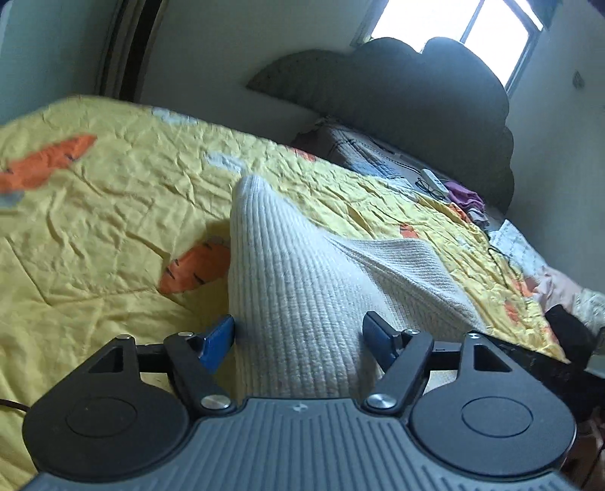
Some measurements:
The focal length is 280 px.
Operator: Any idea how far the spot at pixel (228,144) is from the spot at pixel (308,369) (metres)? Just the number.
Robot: 0.471
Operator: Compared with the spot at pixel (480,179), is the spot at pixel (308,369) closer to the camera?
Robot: yes
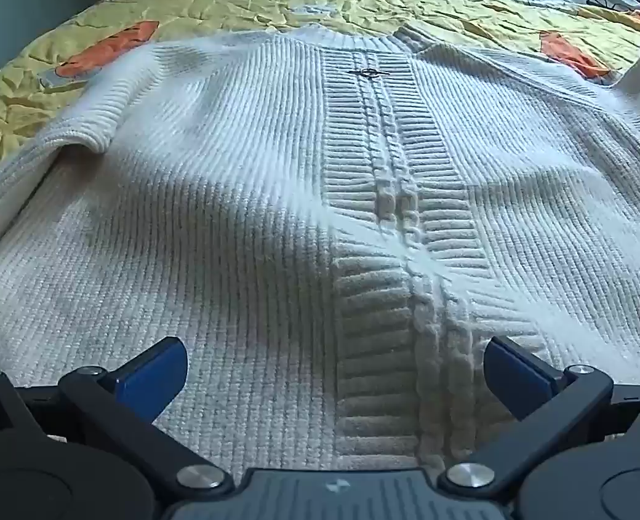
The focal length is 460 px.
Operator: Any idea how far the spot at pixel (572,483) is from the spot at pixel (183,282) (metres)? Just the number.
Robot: 0.197
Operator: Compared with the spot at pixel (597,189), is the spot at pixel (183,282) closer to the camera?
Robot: yes
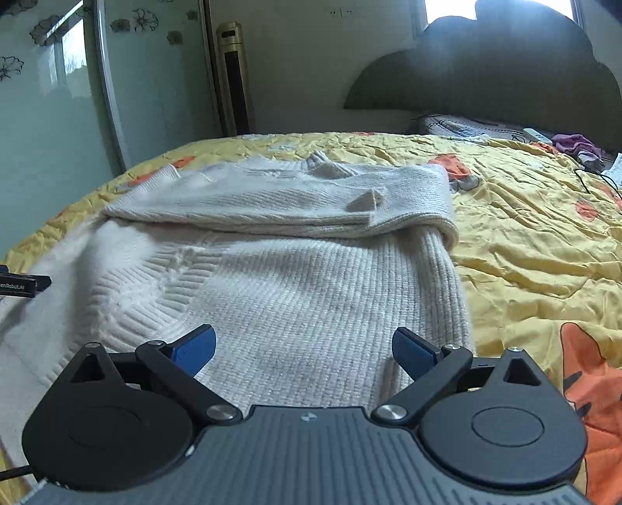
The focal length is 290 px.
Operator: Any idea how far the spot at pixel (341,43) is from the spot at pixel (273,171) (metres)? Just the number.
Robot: 1.236
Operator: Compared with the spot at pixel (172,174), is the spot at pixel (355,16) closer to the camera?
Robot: no
